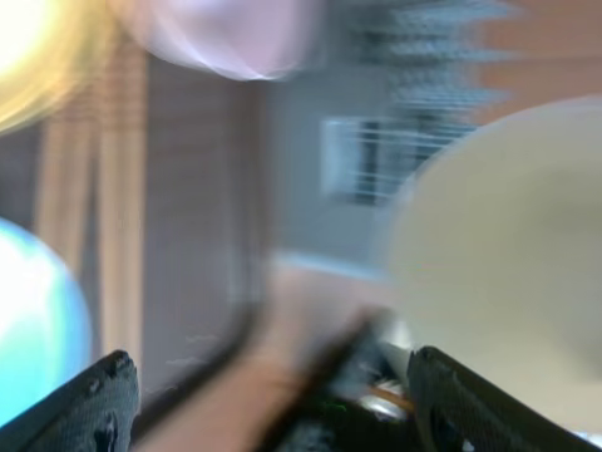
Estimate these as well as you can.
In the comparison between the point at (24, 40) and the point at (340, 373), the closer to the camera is the point at (24, 40).
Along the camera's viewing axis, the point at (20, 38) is 6.1 inches out.
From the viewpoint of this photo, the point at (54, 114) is 6.9 inches away.
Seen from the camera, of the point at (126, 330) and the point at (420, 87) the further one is the point at (420, 87).
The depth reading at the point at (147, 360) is 9.8 inches.
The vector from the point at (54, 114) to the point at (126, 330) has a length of 4.9 inches.
